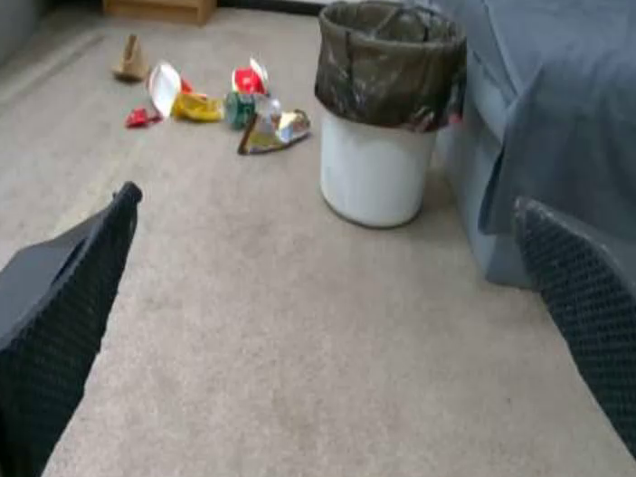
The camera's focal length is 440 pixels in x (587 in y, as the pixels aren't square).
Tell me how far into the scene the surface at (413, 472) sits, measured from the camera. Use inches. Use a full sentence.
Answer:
The distance between the lens and the surface at (413, 472) is 19.0 in.
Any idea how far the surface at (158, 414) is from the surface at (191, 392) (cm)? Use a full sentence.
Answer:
The 3D distance between the surface at (158, 414) and the surface at (191, 392) comes to 4.2 cm.
